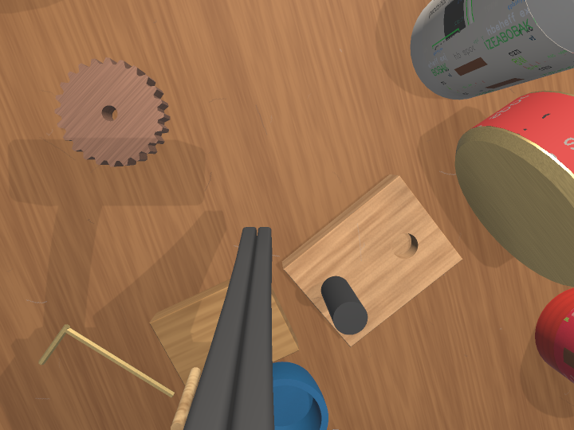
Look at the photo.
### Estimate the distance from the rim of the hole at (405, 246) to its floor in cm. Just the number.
0.9

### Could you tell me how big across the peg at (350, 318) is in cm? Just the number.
1.5

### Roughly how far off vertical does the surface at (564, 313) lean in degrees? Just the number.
1

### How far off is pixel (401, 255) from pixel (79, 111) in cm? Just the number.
17.9

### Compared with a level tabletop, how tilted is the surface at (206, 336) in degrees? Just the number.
0

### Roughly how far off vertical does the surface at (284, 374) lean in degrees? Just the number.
4

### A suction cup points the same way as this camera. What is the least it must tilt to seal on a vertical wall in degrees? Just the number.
81

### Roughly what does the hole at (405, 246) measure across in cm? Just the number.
1.4

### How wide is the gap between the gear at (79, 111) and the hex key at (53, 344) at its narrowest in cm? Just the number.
9.3

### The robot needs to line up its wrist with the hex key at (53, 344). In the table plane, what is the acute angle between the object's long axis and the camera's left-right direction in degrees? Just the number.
37

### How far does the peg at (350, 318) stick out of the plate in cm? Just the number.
3.5

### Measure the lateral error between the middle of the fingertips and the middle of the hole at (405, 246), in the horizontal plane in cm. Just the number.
7.8

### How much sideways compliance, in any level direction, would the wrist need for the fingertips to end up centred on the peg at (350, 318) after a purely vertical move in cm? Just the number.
5.8

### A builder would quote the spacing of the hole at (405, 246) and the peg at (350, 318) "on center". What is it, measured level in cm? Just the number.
4.3

